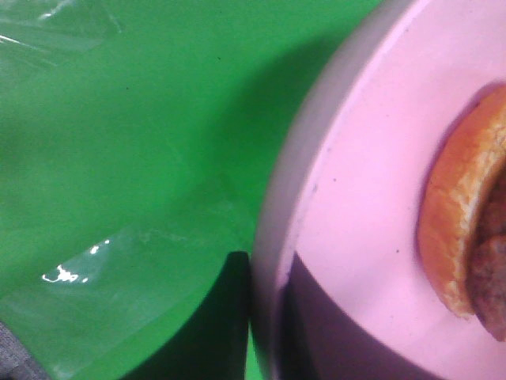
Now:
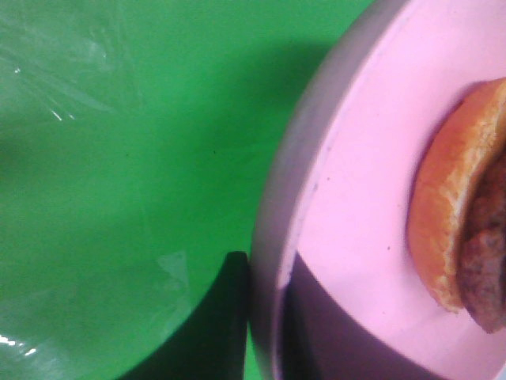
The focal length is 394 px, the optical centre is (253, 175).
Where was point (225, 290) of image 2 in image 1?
on the gripper
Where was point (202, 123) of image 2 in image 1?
[200, 32]
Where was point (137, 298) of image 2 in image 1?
[200, 231]
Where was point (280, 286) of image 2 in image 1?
moved
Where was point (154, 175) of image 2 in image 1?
[170, 104]
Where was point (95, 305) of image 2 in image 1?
[162, 246]
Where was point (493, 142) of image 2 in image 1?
out of view
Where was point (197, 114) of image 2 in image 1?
[191, 23]
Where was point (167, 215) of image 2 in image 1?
[199, 143]
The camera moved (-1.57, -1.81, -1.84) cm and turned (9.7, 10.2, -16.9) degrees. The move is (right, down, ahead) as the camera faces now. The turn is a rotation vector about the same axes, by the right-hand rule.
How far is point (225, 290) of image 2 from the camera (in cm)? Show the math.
In image 1: it moves with the camera, so can't triangulate
Depth by eye ≈ 9.1 cm
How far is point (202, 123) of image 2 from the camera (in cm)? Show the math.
In image 1: (200, 32)
Lens distortion: small
Without the rotation = (200, 32) rotated by (-9.7, -10.2, 16.9) degrees = (166, 81)
Disparity in y = 81 - 123 = -42 px
Pixels from centre = 81 - 175 = -94 px
Depth = (focal length · move down - pixels from centre · move ahead) / disparity = (394 · (-1.81) - (-94) · (-1.84)) / (-42) = (-713.14 - 172.96) / (-42) = -886.1 / (-42) = 21.1 cm
